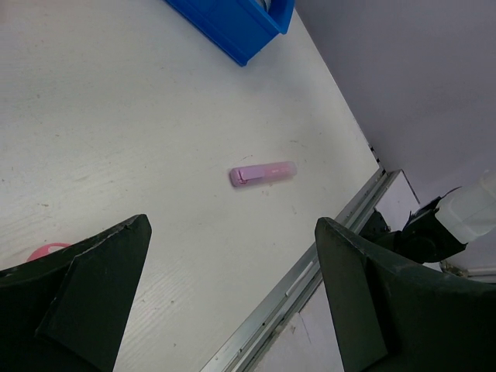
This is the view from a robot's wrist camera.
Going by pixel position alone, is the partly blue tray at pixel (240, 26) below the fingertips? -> No.
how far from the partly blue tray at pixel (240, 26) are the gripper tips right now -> 13.5 in.
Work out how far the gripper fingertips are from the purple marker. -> 9.5 in.
